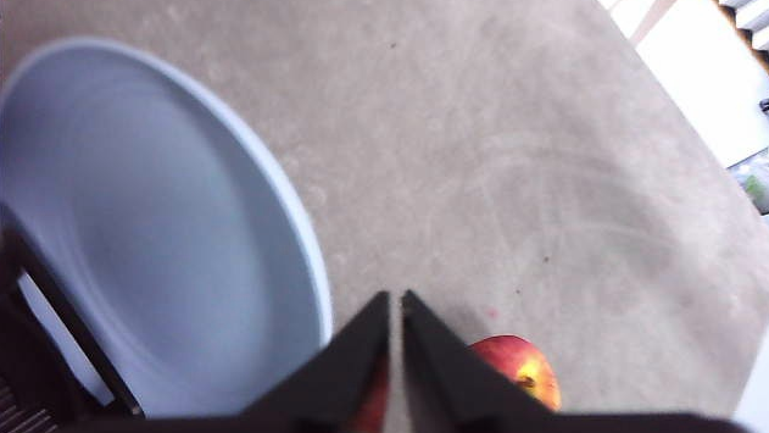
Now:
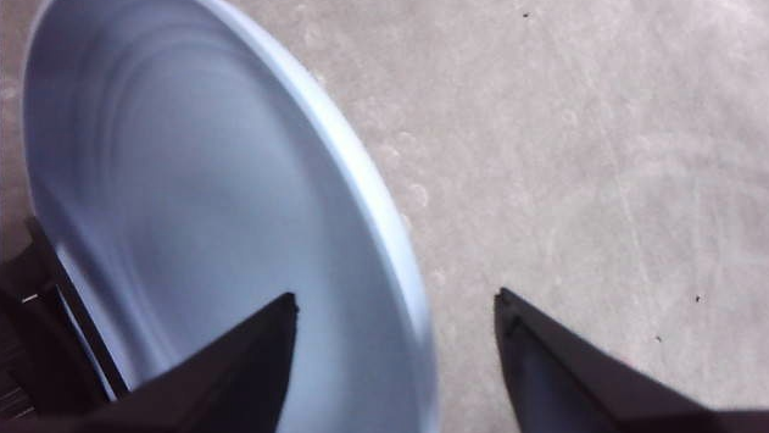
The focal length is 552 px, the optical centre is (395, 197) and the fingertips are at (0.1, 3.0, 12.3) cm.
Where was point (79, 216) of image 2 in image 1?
[38, 229]
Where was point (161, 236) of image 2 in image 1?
[114, 234]
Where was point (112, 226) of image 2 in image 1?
[70, 231]
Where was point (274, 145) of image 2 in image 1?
[206, 157]
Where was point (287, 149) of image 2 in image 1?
[216, 158]
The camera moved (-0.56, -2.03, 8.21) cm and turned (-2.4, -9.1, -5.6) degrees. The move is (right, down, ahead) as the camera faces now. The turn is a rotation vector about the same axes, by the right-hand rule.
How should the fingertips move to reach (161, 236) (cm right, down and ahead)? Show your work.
Same point in image 1: (114, 234)
Lens distortion: small
Corrected for the turn = (114, 234) rotated by (2.4, 9.1, 5.6) degrees = (216, 188)
Parallax in x = 216 − 161 = 55 px
Pixels from centre = 216 − 395 = -179 px
Depth = (focal length × move right − pixels from centre × move ahead) / parallax = (552 × (-0.56) − (-179) × 8.21) / 55 = (-309.12 − (-1469.59)) / 55 = 1160.47 / 55 = 21.1 cm
Right of the camera = (x − centre x) × depth / focal length = (161 − 395) × 21.1 / 552 = -8.9 cm
Down from the camera = (y − centre y) × depth / focal length = (236 − 197) × 21.1 / 552 = 1.5 cm
Offset = (right, down, depth) − fingertips = (-8.9, 1.5, 21.1) − (0.1, 3.0, 12.3) = (-9.0, -1.5, 8.8) cm
Would closing now pinch that exact spot? no
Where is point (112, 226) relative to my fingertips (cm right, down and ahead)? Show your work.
Same point in image 1: (70, 231)
Lens distortion: small
Corrected for the turn = (70, 231) rotated by (2.4, 9.1, 5.6) degrees = (178, 181)
Parallax in x = 178 − 112 = 66 px
Pixels from centre = 178 − 395 = -217 px
Depth = (focal length × move right − pixels from centre × move ahead) / parallax = (552 × (-0.56) − (-217) × 8.21) / 66 = (-309.12 − (-1781.57)) / 66 = 1472.45 / 66 = 22.3 cm
Right of the camera = (x − centre x) × depth / focal length = (112 − 395) × 22.3 / 552 = -11.4 cm
Down from the camera = (y − centre y) × depth / focal length = (226 − 197) × 22.3 / 552 = 1.2 cm
Offset = (right, down, depth) − fingertips = (-11.4, 1.2, 22.3) − (0.1, 3.0, 12.3) = (-11.5, -1.8, 10.0) cm
Would closing now pinch that exact spot? no
